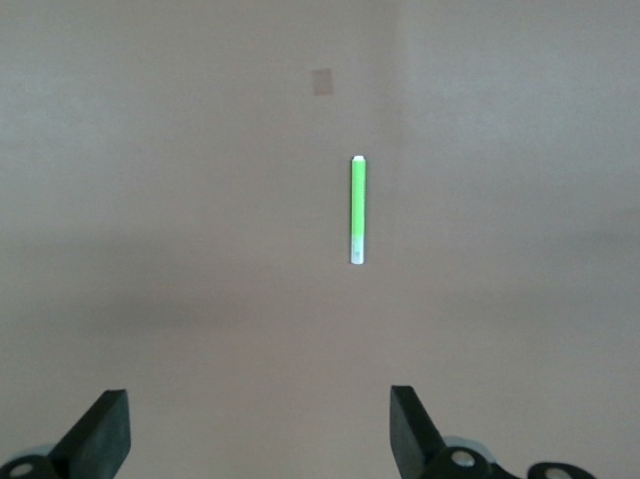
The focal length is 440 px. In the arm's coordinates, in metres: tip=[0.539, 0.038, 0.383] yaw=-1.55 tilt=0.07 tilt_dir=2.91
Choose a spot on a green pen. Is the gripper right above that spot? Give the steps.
Green pen: pixel (358, 162)
Where the gripper would land: (287, 229)
Gap right in the image ~ 0.087 m
Gap up in the image ~ 0.082 m
Image right, in the arm's axes = (cos(yaw), sin(yaw)) = (cos(-1.55), sin(-1.55)) = (0.021, -1.000)
Image up, in the arm's axes = (-sin(yaw), cos(yaw)) = (1.000, 0.021)
Move = gap right * image right + gap up * image up = 0.087 * (0.021, -1.000) + 0.082 * (1.000, 0.021) = (0.084, -0.085) m
Target = tip + move = (0.539, 0.038) + (0.084, -0.085) = (0.623, -0.047) m
Length of the move = sqrt(0.084**2 + (-0.085)**2) = 0.120 m
Lined up (within 0.02 m)? 0.120 >= 0.02, so no
